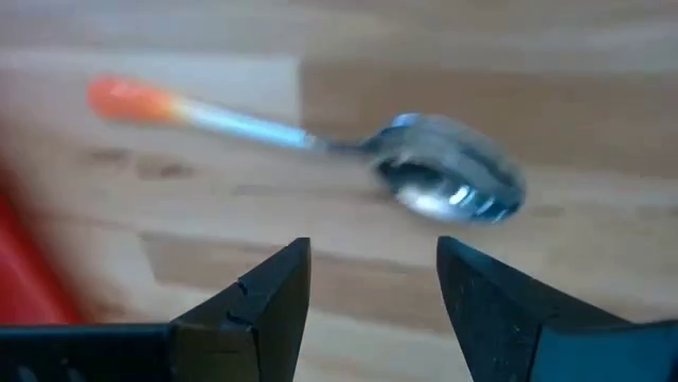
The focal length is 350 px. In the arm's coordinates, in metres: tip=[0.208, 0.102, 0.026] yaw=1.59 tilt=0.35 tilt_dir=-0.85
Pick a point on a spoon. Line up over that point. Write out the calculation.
Spoon: at (425, 174)
Where the gripper would land: (396, 189)
Gap right in the picture ≈ 0.010 m
Gap up in the picture ≈ 0.016 m
Picture right, in the arm's axes = (cos(yaw), sin(yaw)) = (cos(1.59), sin(1.59)) = (-0.019, 1.000)
Picture up, in the arm's axes = (-sin(yaw), cos(yaw)) = (-1.000, -0.019)
Move = gap right × picture right + gap up × picture up = 0.010 × (-0.019, 1.000) + 0.016 × (-1.000, -0.019) = (-0.016, 0.010) m
Target = tip + move = (0.208, 0.102) + (-0.016, 0.010) = (0.192, 0.112) m
Length of the move = √((-0.016)² + 0.010²) = 0.019 m
Lined up to begin with (within 0.02 m)? 0.019 < 0.02, so yes
